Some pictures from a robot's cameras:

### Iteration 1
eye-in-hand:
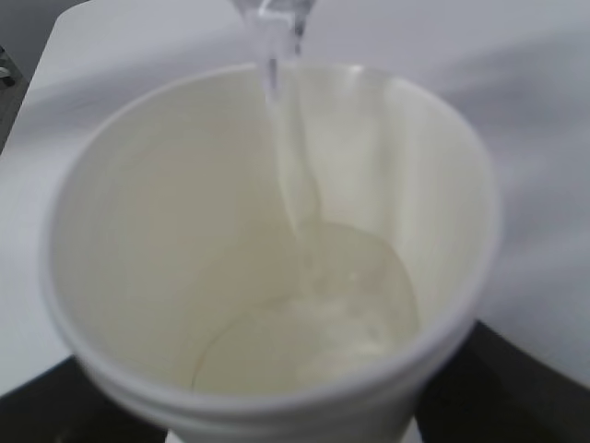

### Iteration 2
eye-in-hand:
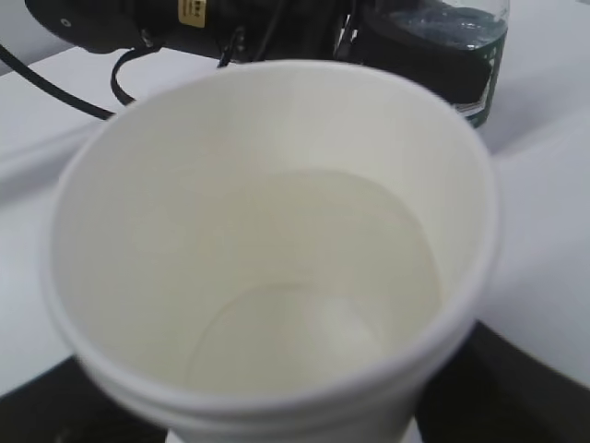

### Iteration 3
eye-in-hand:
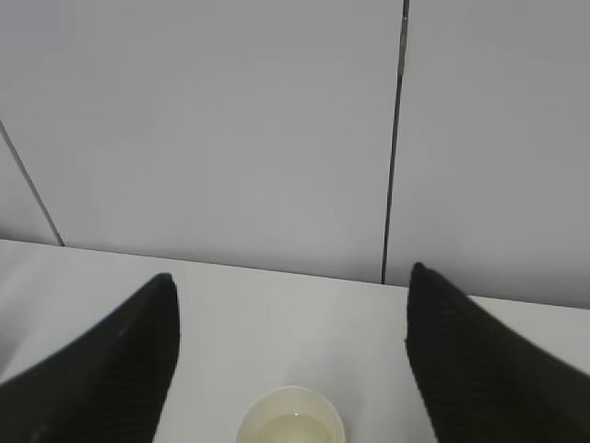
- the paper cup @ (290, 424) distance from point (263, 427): 2 cm
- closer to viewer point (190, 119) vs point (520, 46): point (520, 46)
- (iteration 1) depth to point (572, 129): 26 cm
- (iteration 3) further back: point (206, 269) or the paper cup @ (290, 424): point (206, 269)
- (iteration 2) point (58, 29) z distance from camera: 26 cm
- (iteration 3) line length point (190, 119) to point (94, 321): 24 cm
